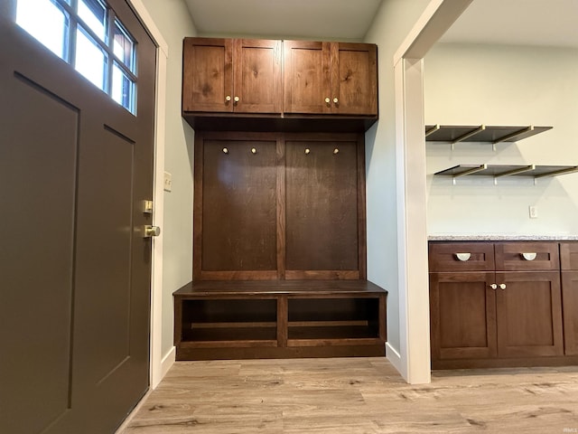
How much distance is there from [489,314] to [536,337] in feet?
1.19

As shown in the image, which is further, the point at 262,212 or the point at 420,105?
the point at 262,212

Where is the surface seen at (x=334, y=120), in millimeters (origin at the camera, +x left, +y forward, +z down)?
(-365, 2203, -770)

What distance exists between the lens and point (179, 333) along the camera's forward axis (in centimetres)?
194

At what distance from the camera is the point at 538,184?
2.39 m

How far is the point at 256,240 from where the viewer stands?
95.7 inches

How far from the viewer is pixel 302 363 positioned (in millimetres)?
1912

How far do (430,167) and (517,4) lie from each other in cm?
122

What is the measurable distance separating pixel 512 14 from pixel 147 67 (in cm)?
258

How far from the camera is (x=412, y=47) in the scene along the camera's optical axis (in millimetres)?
1618

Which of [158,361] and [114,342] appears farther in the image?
[158,361]

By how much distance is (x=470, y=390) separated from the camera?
62.8 inches

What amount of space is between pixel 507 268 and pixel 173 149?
236 centimetres

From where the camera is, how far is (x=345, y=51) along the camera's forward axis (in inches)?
84.4

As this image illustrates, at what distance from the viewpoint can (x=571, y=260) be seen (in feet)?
5.96

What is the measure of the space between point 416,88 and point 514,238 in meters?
1.16

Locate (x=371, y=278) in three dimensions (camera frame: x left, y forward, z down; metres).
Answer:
(-0.70, 2.32, 0.51)

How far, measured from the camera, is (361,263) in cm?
243

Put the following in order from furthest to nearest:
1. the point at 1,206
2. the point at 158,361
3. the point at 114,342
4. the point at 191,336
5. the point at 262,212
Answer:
1. the point at 262,212
2. the point at 191,336
3. the point at 158,361
4. the point at 114,342
5. the point at 1,206

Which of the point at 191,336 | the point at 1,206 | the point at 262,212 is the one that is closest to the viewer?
the point at 1,206

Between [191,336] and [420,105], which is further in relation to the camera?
[191,336]

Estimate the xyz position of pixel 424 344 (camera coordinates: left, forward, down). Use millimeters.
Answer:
(-815, 1659, 765)

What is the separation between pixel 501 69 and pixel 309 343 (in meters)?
2.82
